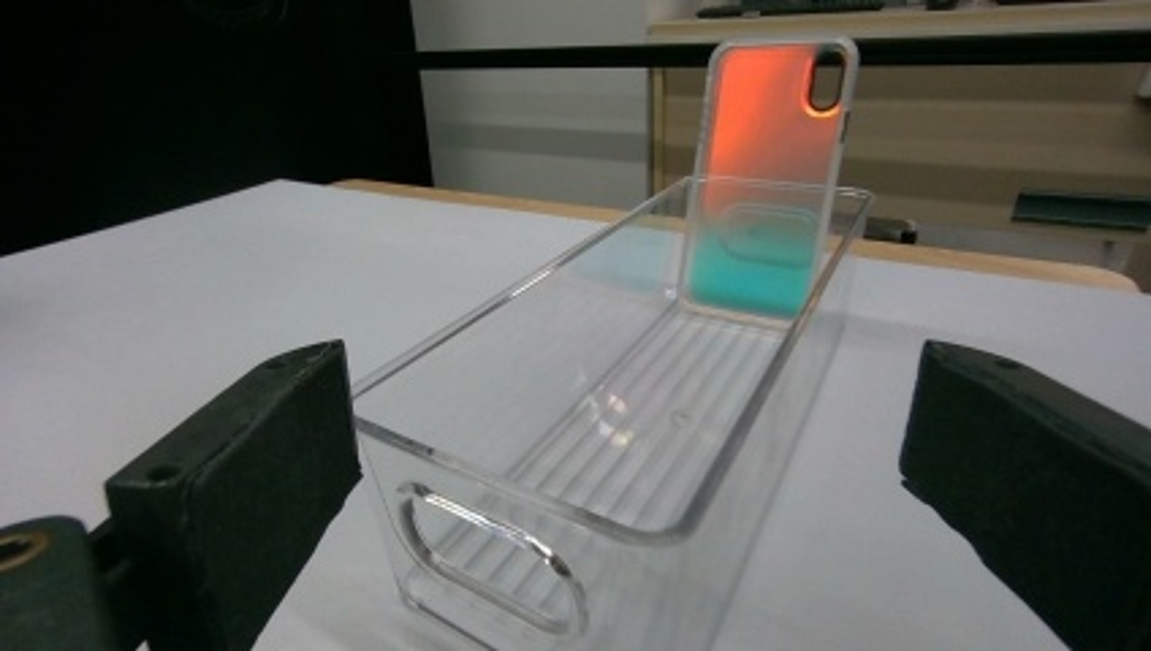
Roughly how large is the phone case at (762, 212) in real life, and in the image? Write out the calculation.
True span ≈ 14.0 cm
Opposite edges: (749, 309), (787, 41)
Span in the image = sqrt((787 - 749)^2 + (309 - 41)^2) = 271 px
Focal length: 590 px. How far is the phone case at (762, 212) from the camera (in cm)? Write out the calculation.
Distance = focal length * true span / span in the image = 590 * 14.0 / 271 = 30.5 cm
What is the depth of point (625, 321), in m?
0.301
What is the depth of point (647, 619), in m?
0.122
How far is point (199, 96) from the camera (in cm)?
135.4
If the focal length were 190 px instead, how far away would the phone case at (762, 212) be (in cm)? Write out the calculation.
Distance = focal length * true span / span in the image = 190 * 14.0 / 271 = 9.8 cm
